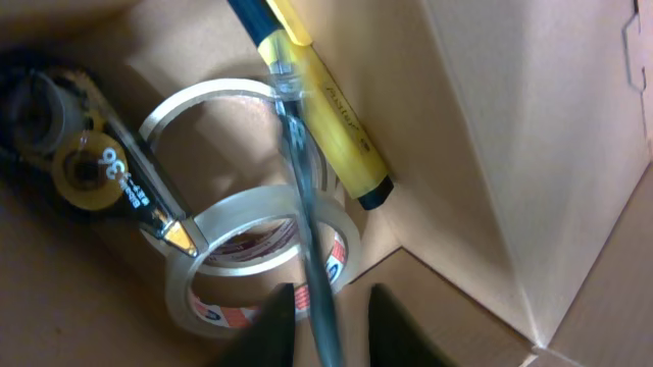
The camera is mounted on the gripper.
Say whether I should move up or down, in my camera's view, to point at the yellow highlighter.
up
Relative to where the hand is now, is the tape roll at (261,204) left or right?
left
distance left right from fingers to the yellow highlighter? [mm] Roughly is fine.
right 5 millimeters
How far away along the pointing direction is the yellow highlighter from the gripper fingertips? [mm] Roughly is fine.
63 millimeters
How much up or down, in gripper terms, separates the jaws' aim from the tape roll at (261,204)? [mm] Roughly is fine.
up 5 millimeters
How far in front of the end effector tip, along its axis, is the tape roll at (261,204)? [mm] Roughly is fine.
47 millimeters
